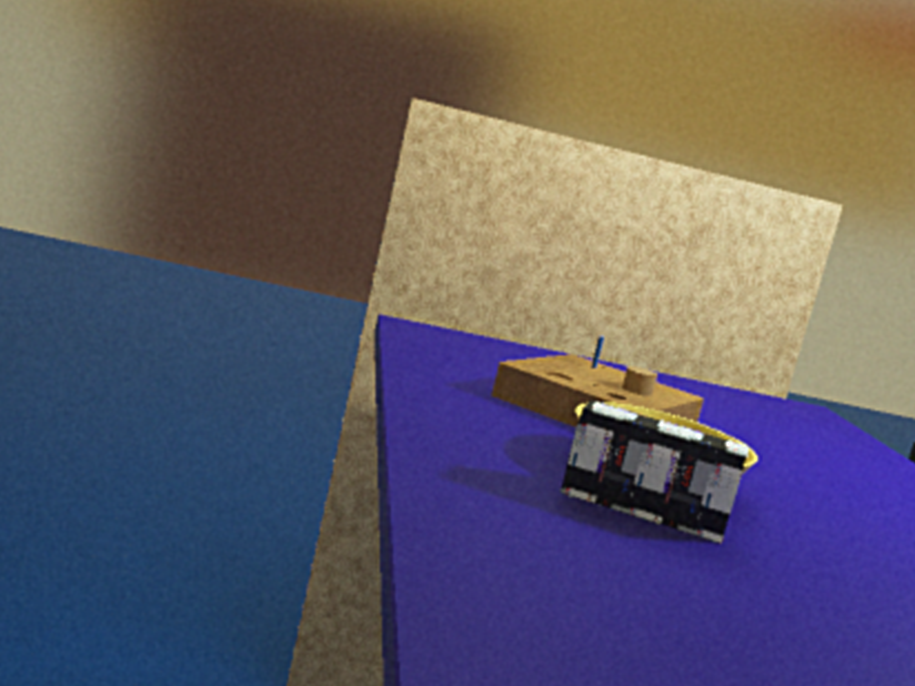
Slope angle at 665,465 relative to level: 90°
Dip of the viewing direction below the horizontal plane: 11°
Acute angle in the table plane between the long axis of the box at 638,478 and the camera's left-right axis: 19°
